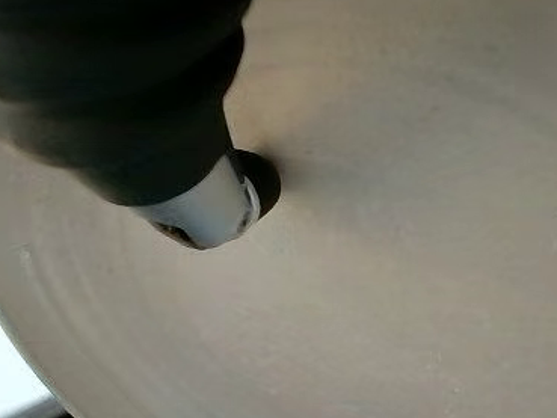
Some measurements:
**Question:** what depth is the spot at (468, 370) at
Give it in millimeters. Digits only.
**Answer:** 135

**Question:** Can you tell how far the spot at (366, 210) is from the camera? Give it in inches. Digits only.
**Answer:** 4.9

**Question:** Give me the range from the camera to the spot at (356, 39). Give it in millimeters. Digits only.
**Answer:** 96

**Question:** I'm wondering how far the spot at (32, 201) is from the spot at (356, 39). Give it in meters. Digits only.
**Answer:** 0.100

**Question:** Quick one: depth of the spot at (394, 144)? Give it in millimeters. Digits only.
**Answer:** 109

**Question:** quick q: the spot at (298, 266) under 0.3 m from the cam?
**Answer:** Yes.

